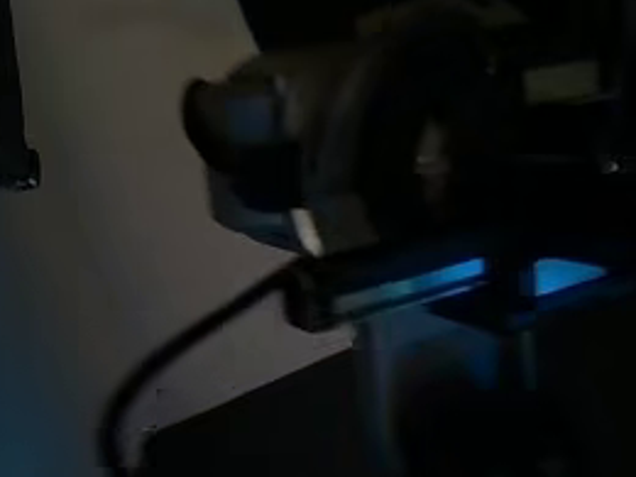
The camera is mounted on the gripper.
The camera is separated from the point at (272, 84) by 9.2 inches.
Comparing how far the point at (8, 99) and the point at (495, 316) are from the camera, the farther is the point at (495, 316).
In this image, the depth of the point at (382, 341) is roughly 9.2 inches.
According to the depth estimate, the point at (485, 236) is 7.5 inches from the camera.
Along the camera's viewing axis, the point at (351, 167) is 8.3 inches out.
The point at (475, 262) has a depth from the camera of 7.5 inches.
